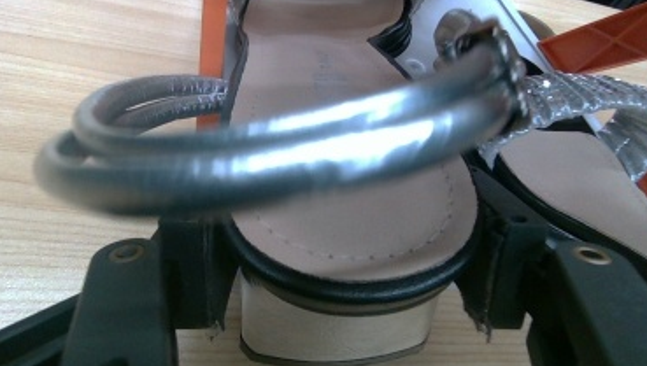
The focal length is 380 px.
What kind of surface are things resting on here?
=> They are on a light surface with a wood grain.
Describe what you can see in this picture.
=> A sandal with a beige insole, a dark edge and shiny silvery straps sits between two black gripper fingers, with its pale heel facing the camera. Part of a second sandal with a sparkly strap is visible on the right. Some orange-red and grey objects can be seen behind them.
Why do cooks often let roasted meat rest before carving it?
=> Resting helps the meat keep more of its juices when it is cut.
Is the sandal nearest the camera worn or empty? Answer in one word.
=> Empty
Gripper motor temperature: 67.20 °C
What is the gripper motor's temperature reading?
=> 67.20 °C
How long would a straight line from the ankle strap at (291, 158) to the spot at pixel (528, 193) be?
=> 131 millimetres
